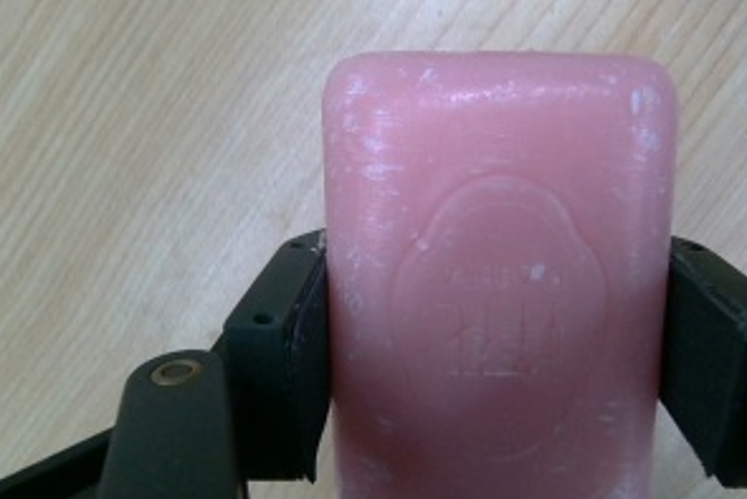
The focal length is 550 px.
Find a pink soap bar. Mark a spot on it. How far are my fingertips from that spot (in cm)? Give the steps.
Where the fingertips would meet: at (482, 273), depth ≈ 11.2 cm
Pink soap bar: at (502, 153), depth ≈ 7.4 cm
Forward = object depth − fingertip depth = 7.4 − 11.2 = -3.8 cm
Right of the fingertips ≈ -0.1 cm
Down from the fingertips ≈ -1.7 cm
Total distance = √(forward² + right² + down²) = √((-3.8)² + (-0.1)² + (-1.7)²) = 4.2 cm
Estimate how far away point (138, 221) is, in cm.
14.8
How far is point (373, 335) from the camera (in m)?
0.081
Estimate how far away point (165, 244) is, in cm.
14.9
